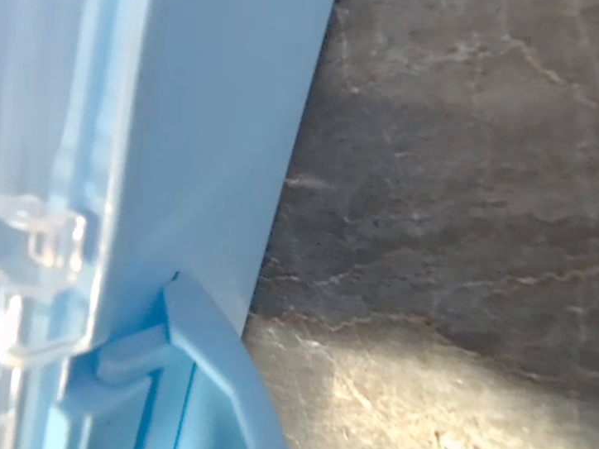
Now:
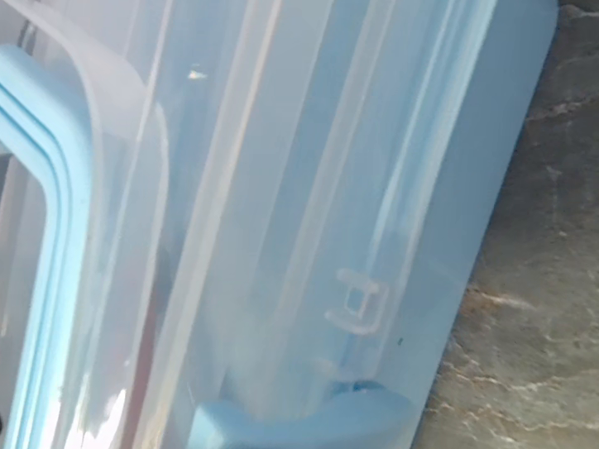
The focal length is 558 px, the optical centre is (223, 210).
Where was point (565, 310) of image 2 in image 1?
[362, 184]
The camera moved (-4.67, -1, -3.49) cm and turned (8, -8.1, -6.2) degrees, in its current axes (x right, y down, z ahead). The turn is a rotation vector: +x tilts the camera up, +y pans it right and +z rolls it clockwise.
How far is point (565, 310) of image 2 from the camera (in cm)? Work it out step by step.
In image 1: (362, 184)
Lens distortion: small, but non-square pixels can throw off triangulation
Depth by eye ≈ 15.5 cm
